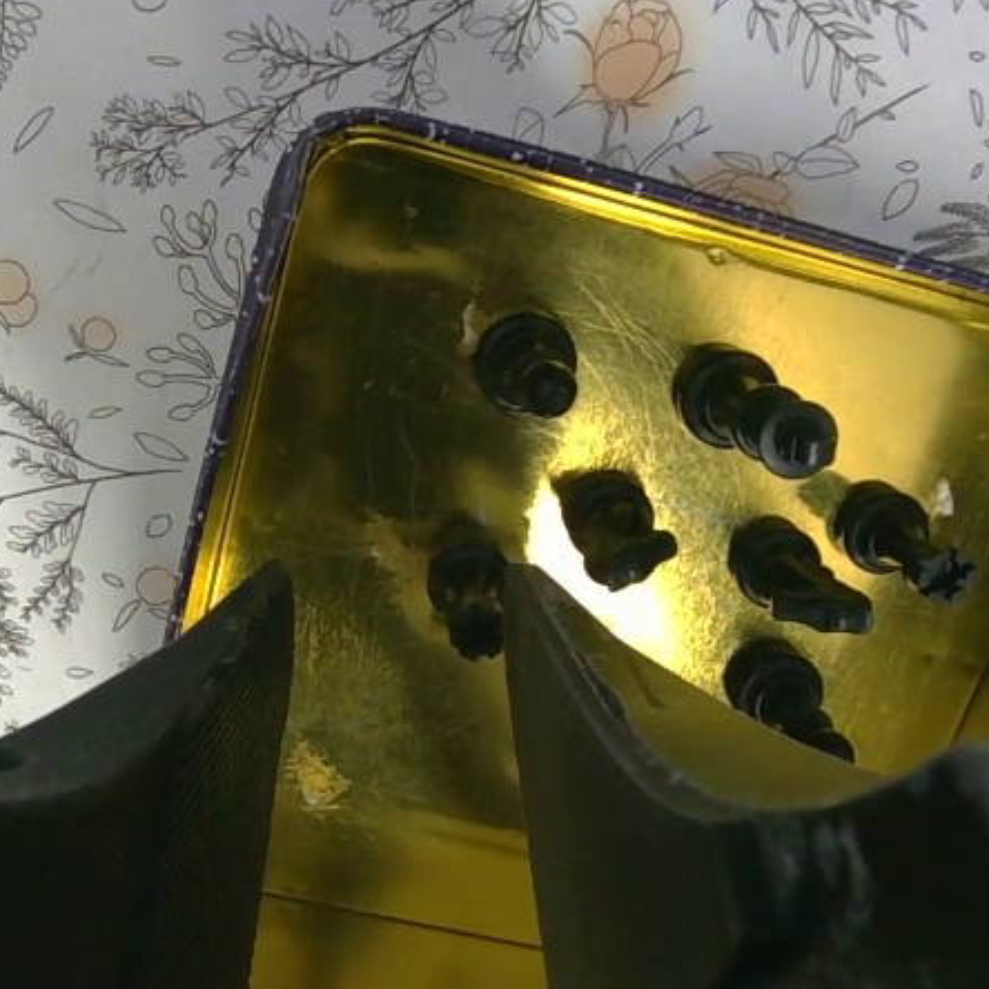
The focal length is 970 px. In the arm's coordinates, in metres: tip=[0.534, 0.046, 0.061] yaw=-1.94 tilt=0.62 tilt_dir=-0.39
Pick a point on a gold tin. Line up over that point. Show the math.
Gold tin: pixel (388, 366)
Where the gripper would land: (399, 493)
Error right in the image ~ -0.002 m
Error up in the image ~ 0.027 m
Image right, in the arm's axes = (cos(yaw), sin(yaw)) = (cos(-1.94), sin(-1.94)) = (-0.361, -0.933)
Image up, in the arm's axes = (-sin(yaw), cos(yaw)) = (0.933, -0.361)
Move = error right * image right + error up * image up = -0.002 * (-0.361, -0.933) + 0.027 * (0.933, -0.361) = (0.026, -0.008) m
Target = tip + move = (0.534, 0.046) + (0.026, -0.008) = (0.560, 0.038) m
Distance to move = sqrt(0.026**2 + (-0.008)**2) = 0.027 m
Lined up before moving (within 0.02 m)? 0.027 >= 0.02, so no
